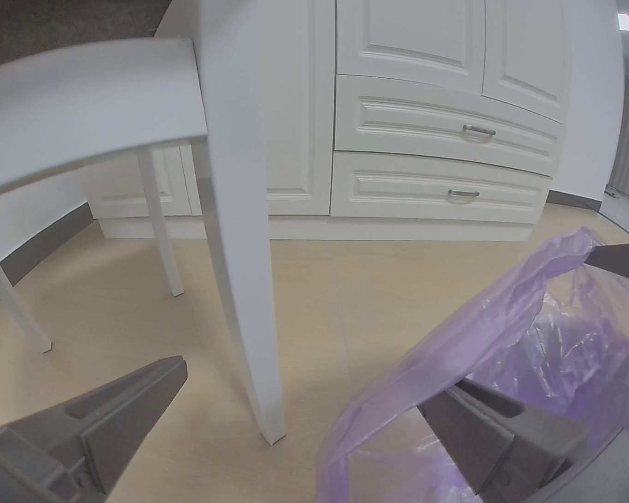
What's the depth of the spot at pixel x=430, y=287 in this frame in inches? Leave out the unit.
21.5
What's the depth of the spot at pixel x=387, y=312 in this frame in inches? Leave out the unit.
18.8
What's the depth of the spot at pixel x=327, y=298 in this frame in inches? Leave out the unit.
20.1
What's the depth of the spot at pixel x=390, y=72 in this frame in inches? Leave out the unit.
18.3
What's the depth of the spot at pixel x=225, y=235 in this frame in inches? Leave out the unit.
3.9
